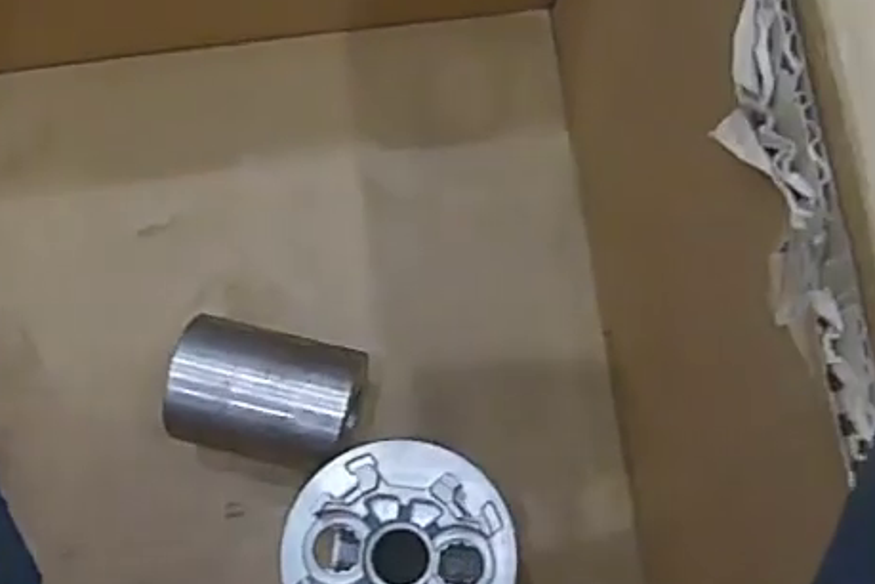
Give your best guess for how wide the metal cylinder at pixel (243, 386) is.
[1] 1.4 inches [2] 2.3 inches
[1] 1.4 inches
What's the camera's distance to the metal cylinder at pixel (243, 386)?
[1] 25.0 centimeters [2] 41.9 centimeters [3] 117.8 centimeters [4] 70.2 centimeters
[1] 25.0 centimeters
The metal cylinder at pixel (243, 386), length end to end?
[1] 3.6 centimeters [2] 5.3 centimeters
[2] 5.3 centimeters
